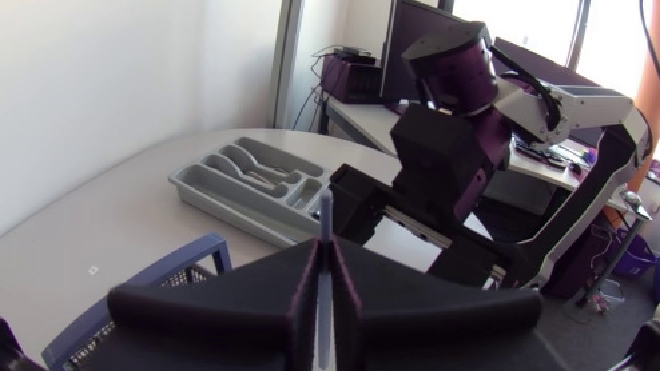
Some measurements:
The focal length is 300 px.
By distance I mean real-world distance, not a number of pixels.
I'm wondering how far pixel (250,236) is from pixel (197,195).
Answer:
137 mm
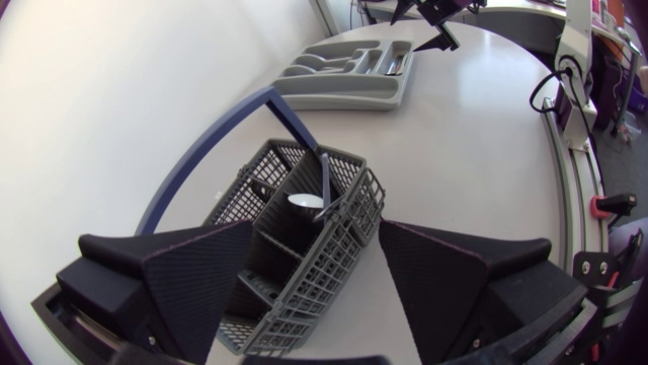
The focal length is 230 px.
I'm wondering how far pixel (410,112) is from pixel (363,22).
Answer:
1231 mm
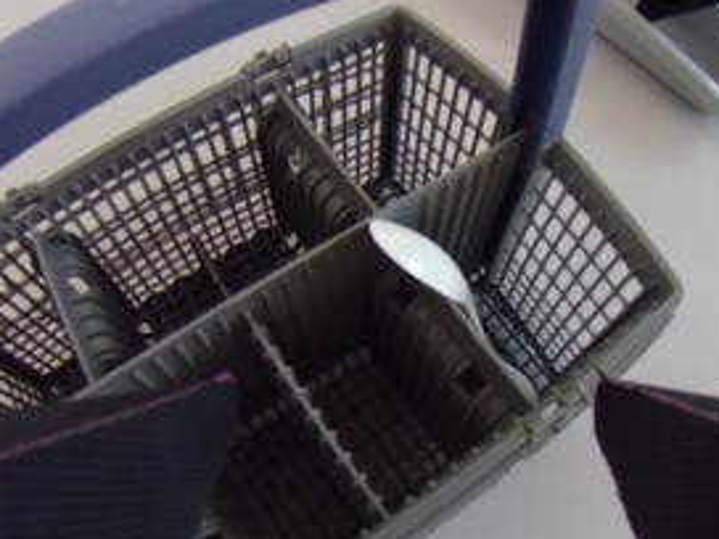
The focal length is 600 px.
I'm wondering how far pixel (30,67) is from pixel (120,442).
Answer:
51 mm
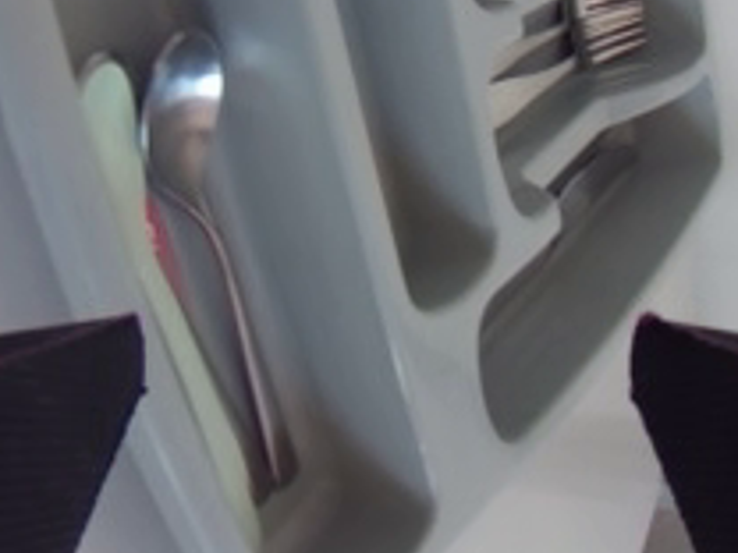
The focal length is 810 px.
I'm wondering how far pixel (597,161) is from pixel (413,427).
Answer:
215 mm
